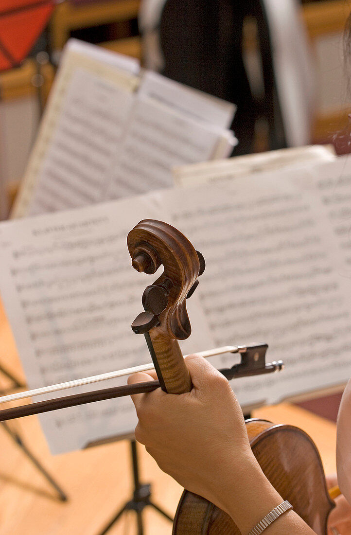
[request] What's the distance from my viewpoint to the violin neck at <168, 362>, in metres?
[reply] around 0.855 metres
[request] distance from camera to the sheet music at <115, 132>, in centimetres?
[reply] around 157.8 centimetres
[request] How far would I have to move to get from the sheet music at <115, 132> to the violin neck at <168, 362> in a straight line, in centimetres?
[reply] around 80.6 centimetres
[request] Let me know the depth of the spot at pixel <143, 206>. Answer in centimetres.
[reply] around 127.6 centimetres
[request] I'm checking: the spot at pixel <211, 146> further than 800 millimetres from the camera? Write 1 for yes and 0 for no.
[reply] 1
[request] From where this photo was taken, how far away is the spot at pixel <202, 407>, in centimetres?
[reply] around 85.6 centimetres
